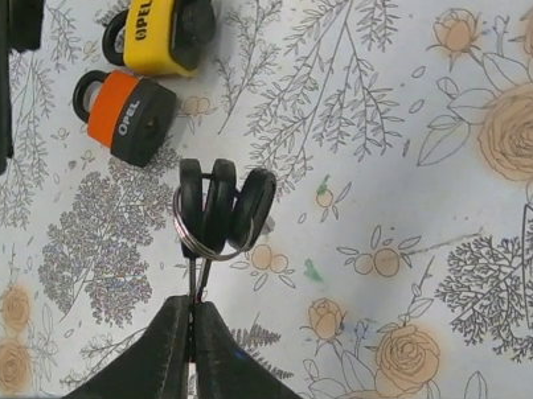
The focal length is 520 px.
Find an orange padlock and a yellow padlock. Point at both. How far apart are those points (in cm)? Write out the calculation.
Orange padlock: at (130, 118), depth: about 27.8 cm
Yellow padlock: at (168, 25), depth: about 26.1 cm
Difference in the image plane: about 4.8 cm
Depth difference = 27.8 - 26.1 = 1.7 cm
Straight-line distance = sqrt(difference in the image plane^2 + depth difference^2) = sqrt(4.8^2 + 1.7^2) = 5.1 cm
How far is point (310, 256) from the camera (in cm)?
25.2
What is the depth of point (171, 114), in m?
0.290
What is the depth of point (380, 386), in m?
0.233
